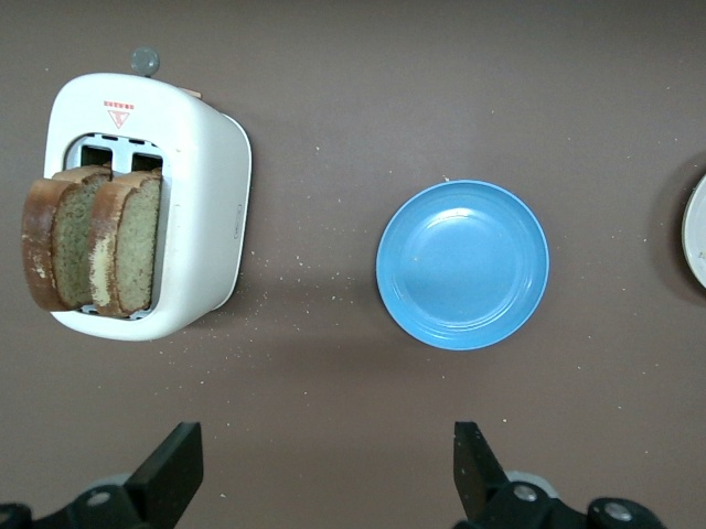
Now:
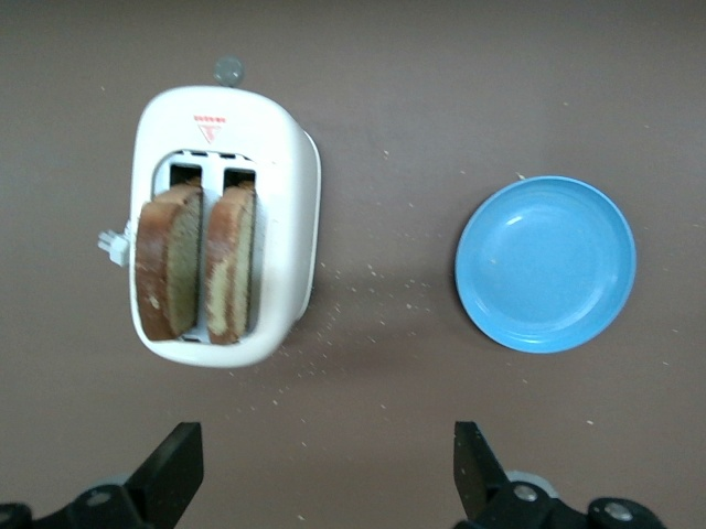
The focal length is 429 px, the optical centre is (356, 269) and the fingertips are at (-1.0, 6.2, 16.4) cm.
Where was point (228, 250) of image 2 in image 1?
[109, 228]
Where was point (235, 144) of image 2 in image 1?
[143, 131]
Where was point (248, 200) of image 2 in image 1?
[147, 183]
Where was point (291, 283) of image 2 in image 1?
[196, 266]
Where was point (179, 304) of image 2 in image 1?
[75, 277]
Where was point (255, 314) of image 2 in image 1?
[158, 292]
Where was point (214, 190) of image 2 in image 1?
[123, 172]
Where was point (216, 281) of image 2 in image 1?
[98, 256]
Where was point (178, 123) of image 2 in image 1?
[88, 108]
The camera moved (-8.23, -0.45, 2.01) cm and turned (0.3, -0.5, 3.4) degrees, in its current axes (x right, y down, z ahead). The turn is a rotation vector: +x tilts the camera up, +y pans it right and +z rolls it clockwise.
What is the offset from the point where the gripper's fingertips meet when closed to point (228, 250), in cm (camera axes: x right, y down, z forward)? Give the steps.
Same point in image 1: (109, 228)
Lens distortion: small
Corrected for the turn = (109, 228) rotated by (-0.3, 0.5, -3.4) degrees = (112, 245)
Parallax in x = 112 - 228 = -116 px
Pixels from centre = 112 - 356 = -244 px
Depth = (focal length * move right - pixels from centre * move ahead) / parallax = (429 * (-8.23) - (-244) * 2.01) / (-116) = (-3530.67 - (-490.44)) / (-116) = -3040.23 / (-116) = 26.2 cm
Right of the camera = (x - centre x) * depth / focal length = (228 - 356) * 26.2 / 429 = -7.8 cm
Down from the camera = (y - centre y) * depth / focal length = (250 - 269) * 26.2 / 429 = -1.2 cm
From the fingertips = (right, down, depth) - fingertips = (-7.8, -1.2, 26.2) - (-1.0, 6.2, 16.4) = (-6.8, -7.4, 9.8) cm
Between the fingers? no
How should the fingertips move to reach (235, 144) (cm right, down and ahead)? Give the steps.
Same point in image 1: (143, 131)
Lens distortion: small
Corrected for the turn = (143, 131) rotated by (-0.3, 0.5, -3.4) degrees = (140, 147)
Parallax in x = 140 - 235 = -95 px
Pixels from centre = 140 - 356 = -216 px
Depth = (focal length * move right - pixels from centre * move ahead) / parallax = (429 * (-8.23) - (-216) * 2.01) / (-95) = (-3530.67 - (-434.16)) / (-95) = -3096.51 / (-95) = 32.6 cm
Right of the camera = (x - centre x) * depth / focal length = (235 - 356) * 32.6 / 429 = -9.2 cm
Down from the camera = (y - centre y) * depth / focal length = (144 - 269) * 32.6 / 429 = -9.5 cm
From the fingertips = (right, down, depth) - fingertips = (-9.2, -9.5, 32.6) - (-1.0, 6.2, 16.4) = (-8.2, -15.7, 16.2) cm
Between the fingers? no
